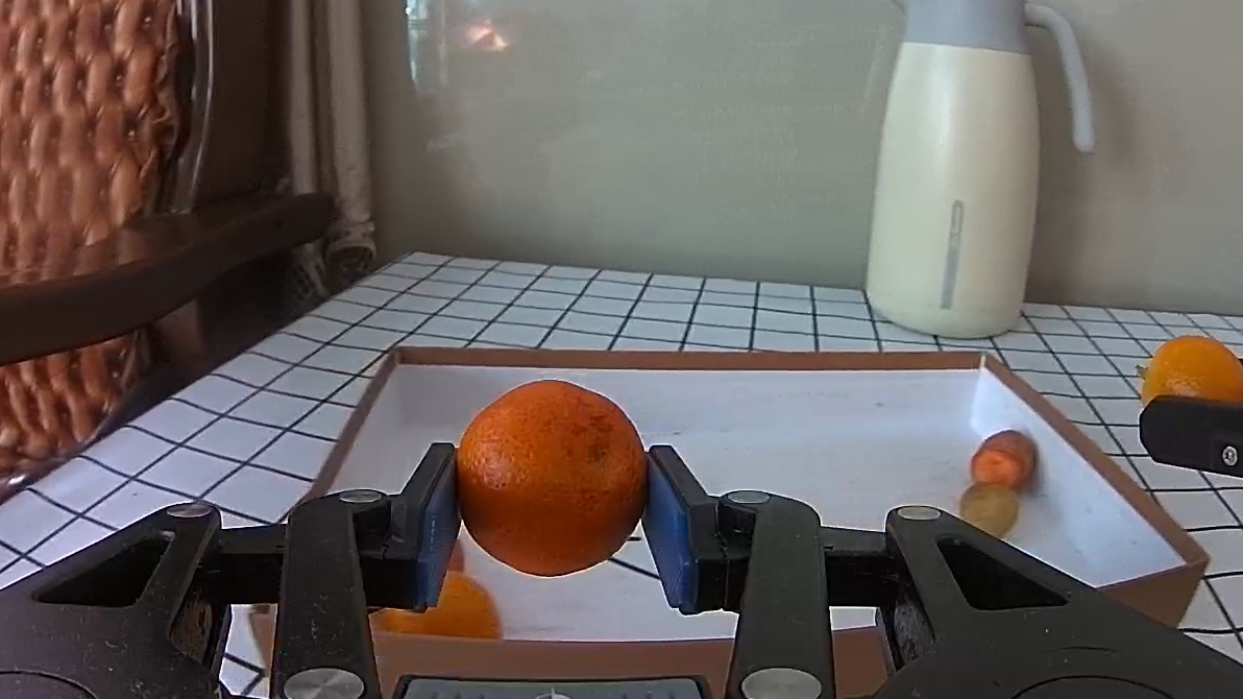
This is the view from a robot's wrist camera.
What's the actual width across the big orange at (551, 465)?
1.3 in

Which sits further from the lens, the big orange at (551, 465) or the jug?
the jug

